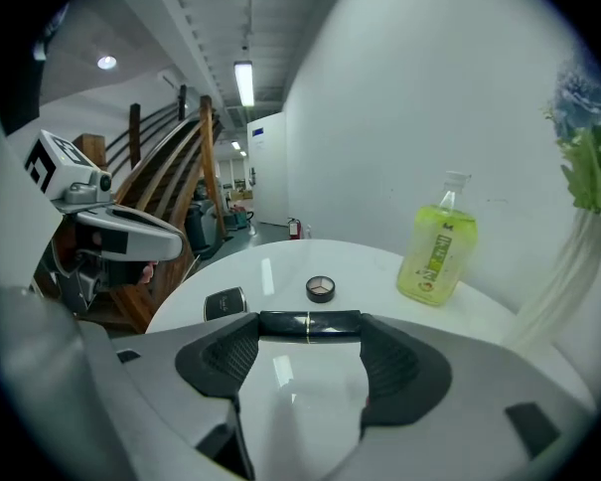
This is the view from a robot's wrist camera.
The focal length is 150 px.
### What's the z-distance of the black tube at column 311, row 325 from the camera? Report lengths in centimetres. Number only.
9.3

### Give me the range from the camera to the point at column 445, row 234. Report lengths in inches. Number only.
5.9

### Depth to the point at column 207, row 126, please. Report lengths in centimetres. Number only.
172.5

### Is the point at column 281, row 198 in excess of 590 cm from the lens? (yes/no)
No.

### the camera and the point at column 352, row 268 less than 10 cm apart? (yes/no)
No.

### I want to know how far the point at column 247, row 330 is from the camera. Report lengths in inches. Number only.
3.1

